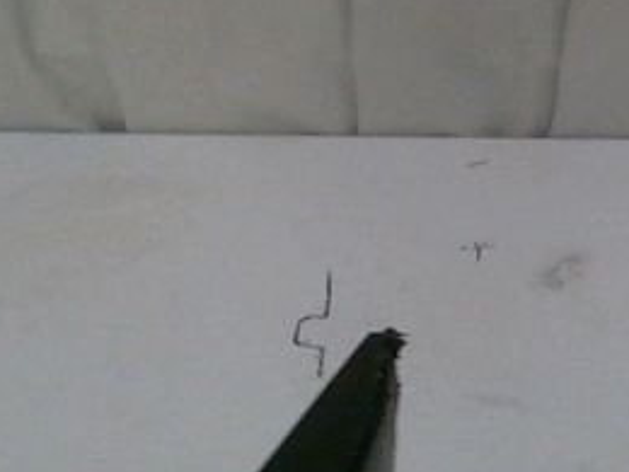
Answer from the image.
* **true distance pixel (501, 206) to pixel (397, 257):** 7 cm
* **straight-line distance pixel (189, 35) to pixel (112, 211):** 11 cm
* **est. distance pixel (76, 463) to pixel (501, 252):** 23 cm
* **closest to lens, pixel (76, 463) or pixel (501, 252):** pixel (76, 463)
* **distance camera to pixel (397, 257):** 51 cm
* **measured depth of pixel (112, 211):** 56 cm
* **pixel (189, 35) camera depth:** 55 cm
